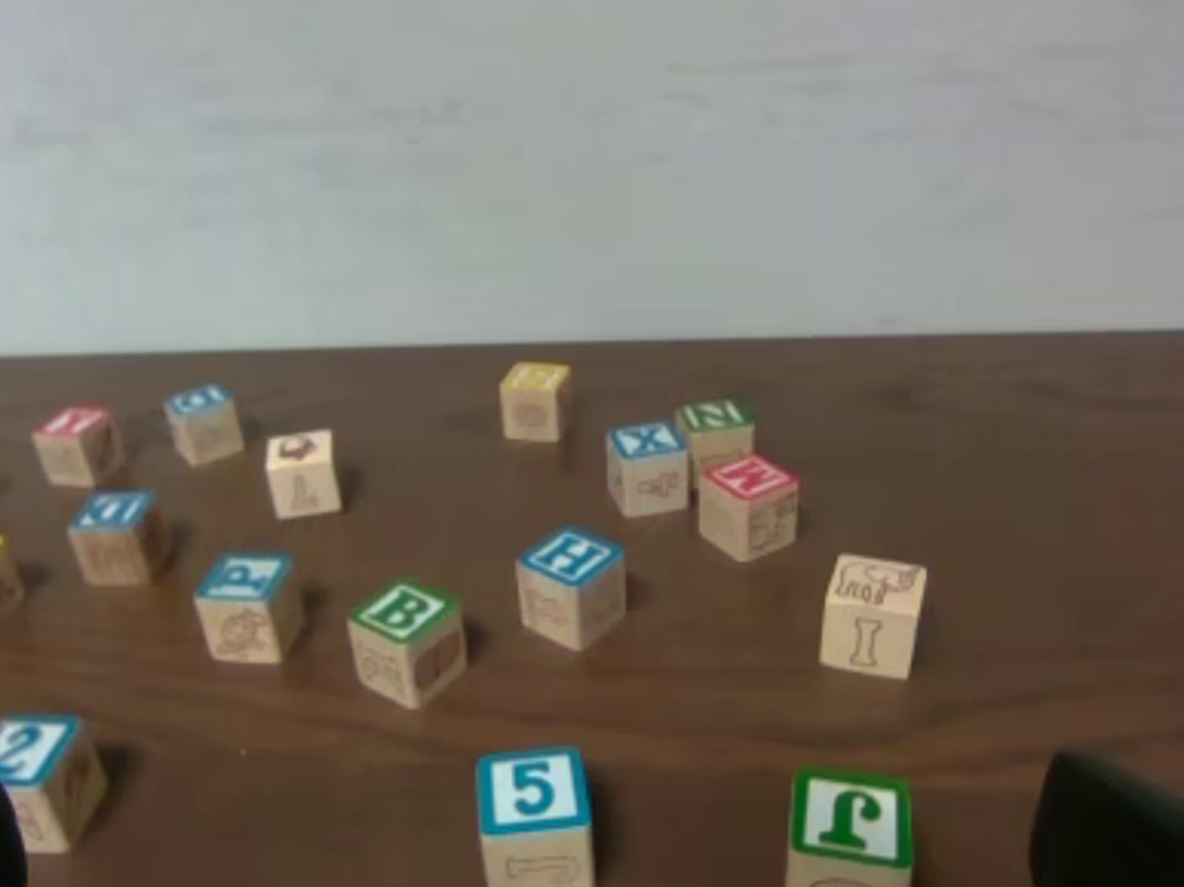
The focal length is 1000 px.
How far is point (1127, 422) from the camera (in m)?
0.484
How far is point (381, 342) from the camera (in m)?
0.646
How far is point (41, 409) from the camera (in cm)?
60.9
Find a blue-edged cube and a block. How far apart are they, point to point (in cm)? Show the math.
Blue-edged cube: at (575, 563), depth ≈ 37.0 cm
Block: at (848, 873), depth ≈ 25.3 cm
Difference across the image ≈ 9.5 cm
Depth difference = 37.0 − 25.3 = 11.7 cm
Total distance = √(difference across the image² + depth difference²) = √(9.5² + 11.7²) = 15.1 cm
